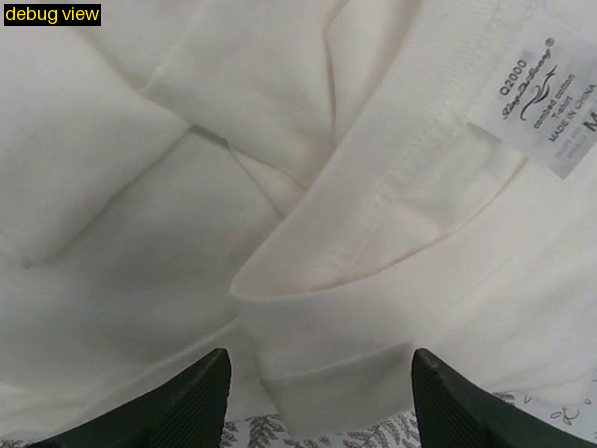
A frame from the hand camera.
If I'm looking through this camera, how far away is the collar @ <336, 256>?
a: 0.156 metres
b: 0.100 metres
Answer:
a
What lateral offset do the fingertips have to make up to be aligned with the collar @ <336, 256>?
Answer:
0.005 metres right.
